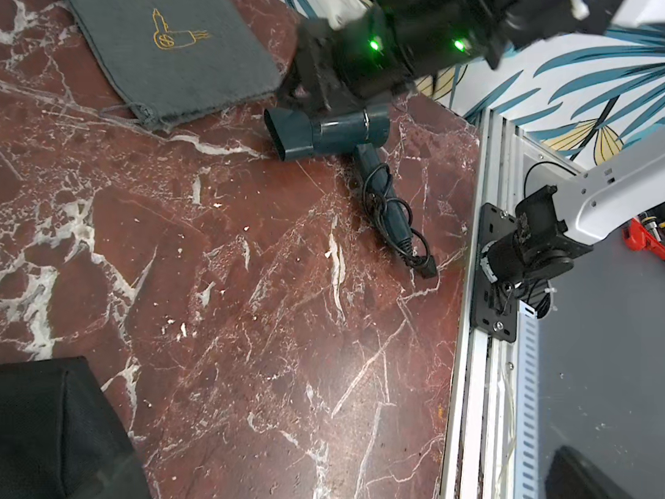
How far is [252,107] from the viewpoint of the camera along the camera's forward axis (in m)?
0.543

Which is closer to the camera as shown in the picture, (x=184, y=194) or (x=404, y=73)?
(x=404, y=73)

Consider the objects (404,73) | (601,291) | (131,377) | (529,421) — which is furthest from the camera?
(601,291)

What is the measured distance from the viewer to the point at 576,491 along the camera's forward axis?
0.084m

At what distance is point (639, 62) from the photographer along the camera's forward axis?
61.6 centimetres

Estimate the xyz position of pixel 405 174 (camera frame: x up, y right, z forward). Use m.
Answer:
(0.106, 0.110, 0.609)

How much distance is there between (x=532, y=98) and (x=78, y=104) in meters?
0.696

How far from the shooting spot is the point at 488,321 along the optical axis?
0.552 meters

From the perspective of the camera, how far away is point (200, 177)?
1.554 feet

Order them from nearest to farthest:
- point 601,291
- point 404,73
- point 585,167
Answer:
point 404,73, point 601,291, point 585,167

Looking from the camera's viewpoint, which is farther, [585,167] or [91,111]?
[585,167]

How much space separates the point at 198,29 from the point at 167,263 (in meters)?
0.317

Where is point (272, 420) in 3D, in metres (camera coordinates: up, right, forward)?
(-0.155, -0.058, 0.409)

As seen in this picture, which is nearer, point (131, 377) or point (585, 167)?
point (131, 377)

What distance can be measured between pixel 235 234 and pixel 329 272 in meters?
0.117

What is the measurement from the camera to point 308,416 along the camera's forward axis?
16.68 inches

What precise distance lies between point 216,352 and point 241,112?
0.946 feet

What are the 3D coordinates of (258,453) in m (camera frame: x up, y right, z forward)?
(-0.177, -0.068, 0.393)

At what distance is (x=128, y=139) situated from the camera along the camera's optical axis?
18.00 inches

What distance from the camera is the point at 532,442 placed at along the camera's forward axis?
1.690ft

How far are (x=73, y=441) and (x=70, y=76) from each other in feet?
1.240

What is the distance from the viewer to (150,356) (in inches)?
15.26

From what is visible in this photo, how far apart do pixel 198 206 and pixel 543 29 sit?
0.362 metres
